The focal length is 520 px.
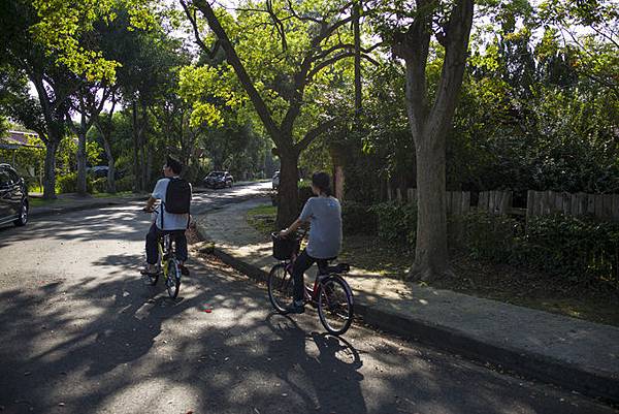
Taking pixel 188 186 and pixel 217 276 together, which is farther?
pixel 217 276

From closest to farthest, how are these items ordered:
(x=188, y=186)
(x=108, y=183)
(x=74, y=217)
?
(x=188, y=186), (x=74, y=217), (x=108, y=183)

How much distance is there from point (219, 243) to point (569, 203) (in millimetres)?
7929

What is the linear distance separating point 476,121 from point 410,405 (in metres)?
8.05

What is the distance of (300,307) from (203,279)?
292 cm

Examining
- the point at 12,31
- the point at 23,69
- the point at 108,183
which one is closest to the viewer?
the point at 12,31

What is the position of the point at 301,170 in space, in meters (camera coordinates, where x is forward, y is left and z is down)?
(34.12, 0.50, -2.35)

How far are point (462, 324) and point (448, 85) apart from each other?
150 inches

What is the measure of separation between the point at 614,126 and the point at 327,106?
7.16 m

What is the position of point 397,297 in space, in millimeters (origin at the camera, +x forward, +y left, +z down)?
(7078, -1190, 1225)

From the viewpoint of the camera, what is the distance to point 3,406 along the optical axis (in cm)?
368

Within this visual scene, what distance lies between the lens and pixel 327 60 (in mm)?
15656

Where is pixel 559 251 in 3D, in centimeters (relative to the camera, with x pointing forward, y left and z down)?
(754, -360, 64)

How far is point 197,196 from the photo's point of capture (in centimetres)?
3653

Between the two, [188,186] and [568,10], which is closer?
[188,186]

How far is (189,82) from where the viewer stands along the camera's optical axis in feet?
53.6

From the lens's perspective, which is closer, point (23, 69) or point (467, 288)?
point (467, 288)

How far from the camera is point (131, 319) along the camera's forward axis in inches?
235

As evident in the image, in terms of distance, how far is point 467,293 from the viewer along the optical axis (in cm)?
748

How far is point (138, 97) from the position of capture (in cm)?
3381

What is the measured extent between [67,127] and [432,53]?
2038 cm

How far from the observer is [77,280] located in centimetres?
789

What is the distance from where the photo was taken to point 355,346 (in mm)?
5355
